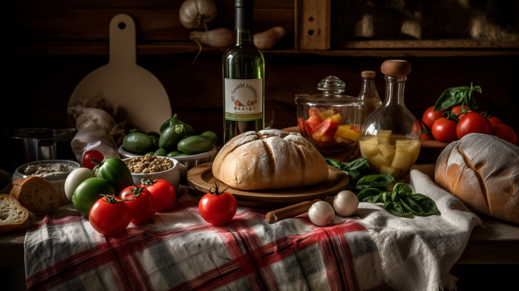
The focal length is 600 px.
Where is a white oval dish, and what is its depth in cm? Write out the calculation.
Position in the image: (181, 160)
Endpoints: (121, 156), (214, 160)
Span in the image = sqrt((214 - 121)^2 + (160 - 156)^2) = 93 px
Real span ≈ 17.9 cm
Depth = focal length * real span / span in the image = 600 * 17.9 / 93 = 115.5 cm
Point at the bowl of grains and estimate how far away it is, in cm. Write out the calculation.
Position in the image: (48, 172)
Endpoints: (14, 170), (80, 166)
Span in the image = sqrt((80 - 14)^2 + (170 - 166)^2) = 66 px
Real span ≈ 11.6 cm
Depth = focal length * real span / span in the image = 600 * 11.6 / 66 = 105.5 cm
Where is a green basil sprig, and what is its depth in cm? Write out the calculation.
Position in the image: (399, 200)
Endpoints: (359, 193), (438, 210)
Span in the image = sqrt((438 - 359)^2 + (210 - 193)^2) = 81 px
Real span ≈ 13.3 cm
Depth = focal length * real span / span in the image = 600 * 13.3 / 81 = 98.5 cm
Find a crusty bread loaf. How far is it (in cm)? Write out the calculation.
Position in the image: (270, 161)
Endpoints: (215, 160), (327, 164)
Span in the image = sqrt((327 - 215)^2 + (164 - 160)^2) = 112 px
Real span ≈ 19.0 cm
Depth = focal length * real span / span in the image = 600 * 19.0 / 112 = 101.8 cm
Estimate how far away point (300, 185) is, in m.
1.020
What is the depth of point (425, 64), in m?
1.517
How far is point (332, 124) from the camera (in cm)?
118.2
